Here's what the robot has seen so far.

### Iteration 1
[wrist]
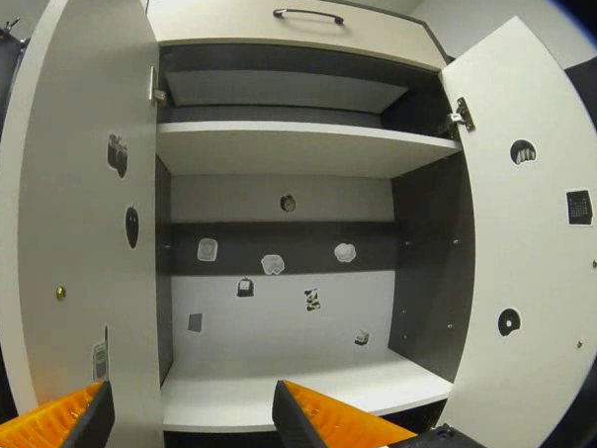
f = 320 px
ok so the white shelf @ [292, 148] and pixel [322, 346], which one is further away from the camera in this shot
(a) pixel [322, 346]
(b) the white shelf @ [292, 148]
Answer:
a
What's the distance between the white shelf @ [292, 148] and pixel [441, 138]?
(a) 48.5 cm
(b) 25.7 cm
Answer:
b
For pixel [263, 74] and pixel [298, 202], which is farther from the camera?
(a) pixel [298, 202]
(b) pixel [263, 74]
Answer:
a

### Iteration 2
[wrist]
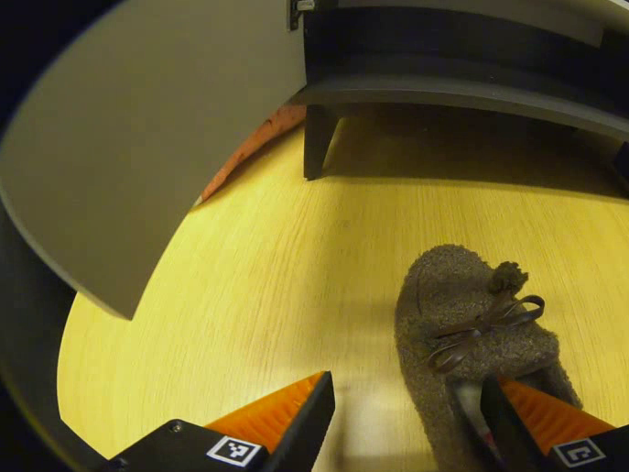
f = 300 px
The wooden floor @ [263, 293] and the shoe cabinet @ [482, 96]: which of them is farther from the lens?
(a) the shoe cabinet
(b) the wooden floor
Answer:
b
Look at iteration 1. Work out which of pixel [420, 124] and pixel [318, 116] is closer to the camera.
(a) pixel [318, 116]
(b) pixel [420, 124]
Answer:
b
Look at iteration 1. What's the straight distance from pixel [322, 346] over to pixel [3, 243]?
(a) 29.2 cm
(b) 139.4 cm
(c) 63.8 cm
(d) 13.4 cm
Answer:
c
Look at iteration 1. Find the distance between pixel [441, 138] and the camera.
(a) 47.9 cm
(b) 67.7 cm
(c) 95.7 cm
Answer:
a
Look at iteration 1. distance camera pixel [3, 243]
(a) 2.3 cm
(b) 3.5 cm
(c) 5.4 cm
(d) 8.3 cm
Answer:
d
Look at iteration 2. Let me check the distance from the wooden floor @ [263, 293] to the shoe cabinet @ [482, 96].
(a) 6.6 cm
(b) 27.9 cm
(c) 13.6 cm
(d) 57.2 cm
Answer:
b
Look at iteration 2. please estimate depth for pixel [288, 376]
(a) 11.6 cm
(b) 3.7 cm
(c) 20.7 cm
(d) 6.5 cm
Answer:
c
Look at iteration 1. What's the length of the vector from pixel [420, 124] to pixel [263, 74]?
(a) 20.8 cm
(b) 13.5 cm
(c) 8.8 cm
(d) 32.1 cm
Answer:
d
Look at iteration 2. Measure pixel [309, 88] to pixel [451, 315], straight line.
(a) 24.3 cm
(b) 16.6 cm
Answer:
a
